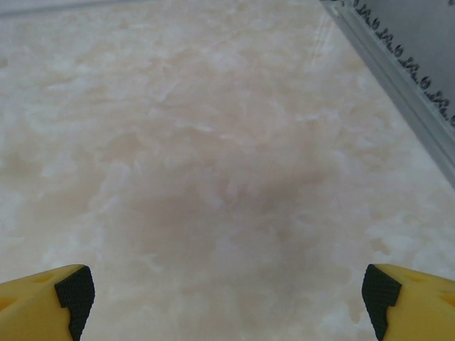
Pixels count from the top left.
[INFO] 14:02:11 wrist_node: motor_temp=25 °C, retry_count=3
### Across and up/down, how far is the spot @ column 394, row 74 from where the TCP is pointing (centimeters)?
19.3 to the right, 3.7 up

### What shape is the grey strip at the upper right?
It is a long, straight band running diagonally.

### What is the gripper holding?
Nothing

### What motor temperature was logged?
The logged motor temperature was 25 °C.

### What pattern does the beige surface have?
Mottled, like marble

